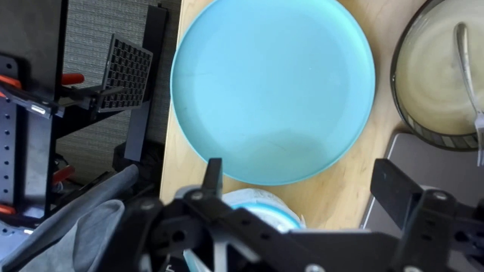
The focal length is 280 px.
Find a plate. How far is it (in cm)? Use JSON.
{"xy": [272, 83], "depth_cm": 37.7}
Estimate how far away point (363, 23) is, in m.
0.356
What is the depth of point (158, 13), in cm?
100.9
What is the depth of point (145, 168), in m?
1.125
